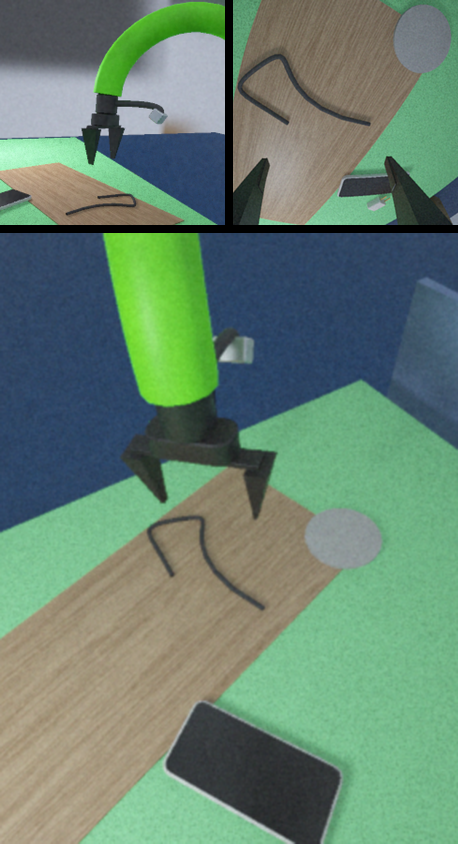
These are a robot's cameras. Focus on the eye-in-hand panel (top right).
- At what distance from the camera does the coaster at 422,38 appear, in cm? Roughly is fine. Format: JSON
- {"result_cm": 20}
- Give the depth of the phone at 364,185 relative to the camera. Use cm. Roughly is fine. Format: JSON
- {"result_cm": 34}
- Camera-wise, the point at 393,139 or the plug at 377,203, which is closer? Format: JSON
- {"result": "point at 393,139"}
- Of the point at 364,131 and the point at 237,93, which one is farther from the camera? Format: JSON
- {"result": "point at 364,131"}
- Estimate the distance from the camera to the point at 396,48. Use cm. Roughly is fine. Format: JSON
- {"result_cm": 21}
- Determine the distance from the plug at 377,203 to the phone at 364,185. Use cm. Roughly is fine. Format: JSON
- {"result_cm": 9}
